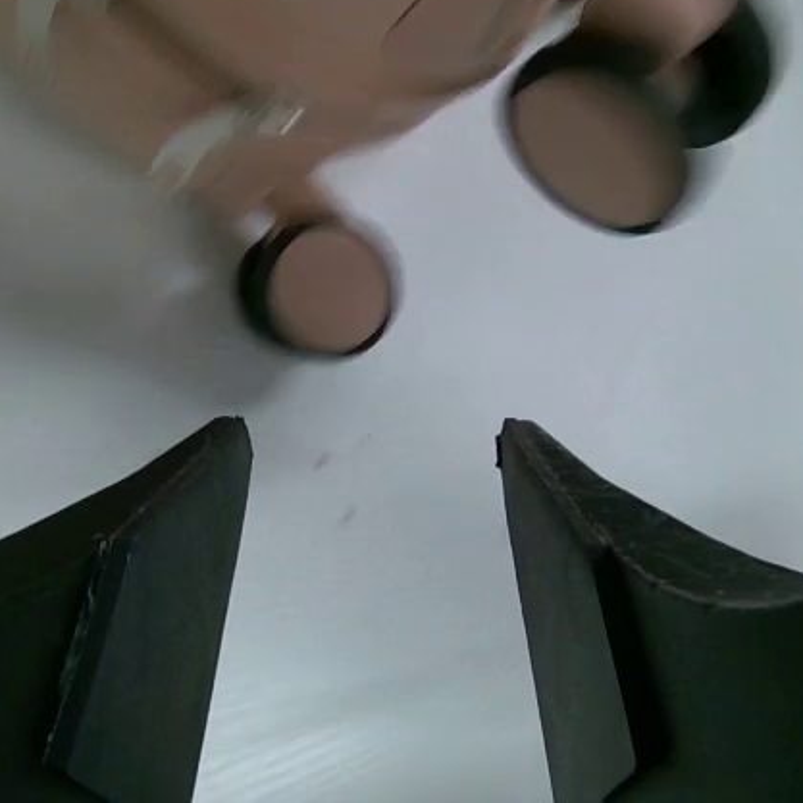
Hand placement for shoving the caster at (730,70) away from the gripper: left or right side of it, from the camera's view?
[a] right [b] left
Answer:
[b]
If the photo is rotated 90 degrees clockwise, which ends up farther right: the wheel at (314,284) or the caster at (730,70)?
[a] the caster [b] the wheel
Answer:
[a]
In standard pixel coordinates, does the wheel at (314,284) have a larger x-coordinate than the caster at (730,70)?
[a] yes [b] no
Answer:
[b]
